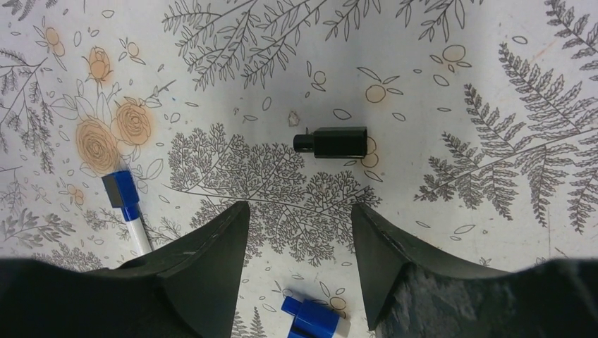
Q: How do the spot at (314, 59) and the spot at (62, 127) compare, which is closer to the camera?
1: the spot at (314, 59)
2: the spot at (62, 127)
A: 1
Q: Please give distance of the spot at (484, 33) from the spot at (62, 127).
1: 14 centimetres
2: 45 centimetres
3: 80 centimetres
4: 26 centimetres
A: 4
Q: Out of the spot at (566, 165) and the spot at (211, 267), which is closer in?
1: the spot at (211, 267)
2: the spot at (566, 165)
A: 1
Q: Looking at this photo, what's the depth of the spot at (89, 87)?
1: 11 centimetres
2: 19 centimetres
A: 2
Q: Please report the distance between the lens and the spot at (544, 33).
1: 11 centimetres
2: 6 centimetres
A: 1
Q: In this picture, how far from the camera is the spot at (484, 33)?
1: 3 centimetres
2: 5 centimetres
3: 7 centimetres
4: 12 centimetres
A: 4
